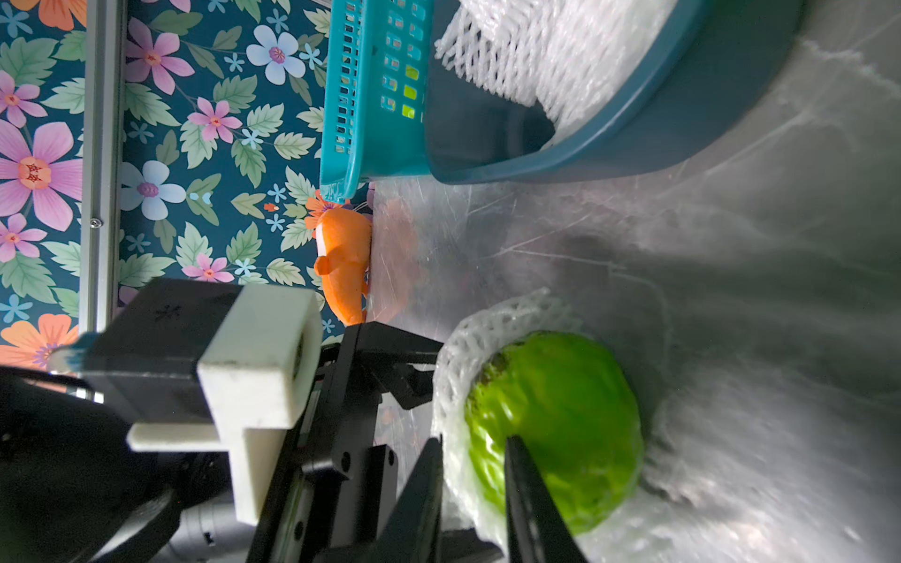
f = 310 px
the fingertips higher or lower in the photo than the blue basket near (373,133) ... Lower.
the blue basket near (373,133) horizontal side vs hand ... Left.
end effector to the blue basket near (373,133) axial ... 12.9 centimeters.
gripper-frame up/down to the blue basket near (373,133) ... Up: 7.5 centimeters.
